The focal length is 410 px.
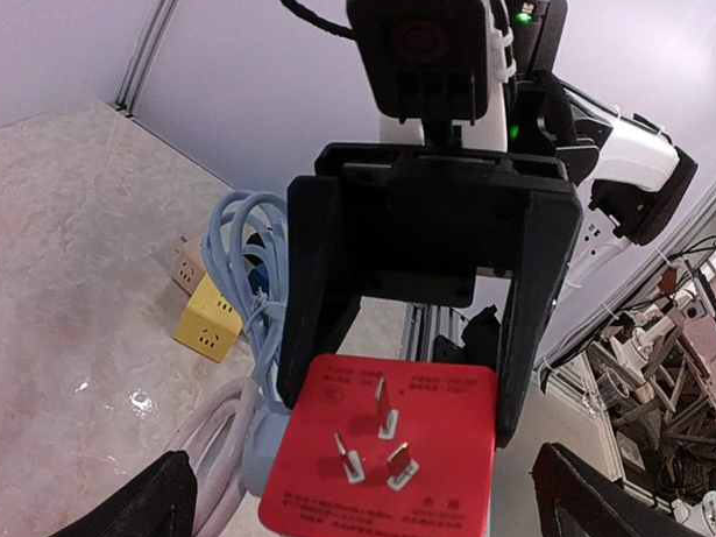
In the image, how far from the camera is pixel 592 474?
7.1 centimetres

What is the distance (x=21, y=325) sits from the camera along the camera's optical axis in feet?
0.965

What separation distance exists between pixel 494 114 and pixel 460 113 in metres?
0.032

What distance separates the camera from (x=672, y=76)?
1.593 ft

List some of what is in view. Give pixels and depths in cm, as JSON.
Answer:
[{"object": "square red three-pronged plug", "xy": [378, 464], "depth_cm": 9.6}]

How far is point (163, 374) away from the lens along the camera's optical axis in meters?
0.362

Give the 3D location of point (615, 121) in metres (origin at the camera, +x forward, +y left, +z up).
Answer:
(0.271, -0.206, 0.118)

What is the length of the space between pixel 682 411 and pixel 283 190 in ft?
10.689

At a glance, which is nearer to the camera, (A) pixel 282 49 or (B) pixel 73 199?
(B) pixel 73 199

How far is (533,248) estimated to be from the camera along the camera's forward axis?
11.8 cm

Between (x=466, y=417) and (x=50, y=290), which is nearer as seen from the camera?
(x=466, y=417)

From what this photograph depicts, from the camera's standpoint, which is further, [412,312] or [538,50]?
[412,312]

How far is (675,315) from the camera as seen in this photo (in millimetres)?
706

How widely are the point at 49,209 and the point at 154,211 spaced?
0.150m

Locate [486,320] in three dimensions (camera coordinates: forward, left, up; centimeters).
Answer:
(52.5, -17.0, -6.9)

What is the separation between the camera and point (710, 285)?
1.826 ft

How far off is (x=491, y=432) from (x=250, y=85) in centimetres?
70.3

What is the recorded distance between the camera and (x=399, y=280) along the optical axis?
17.4 centimetres
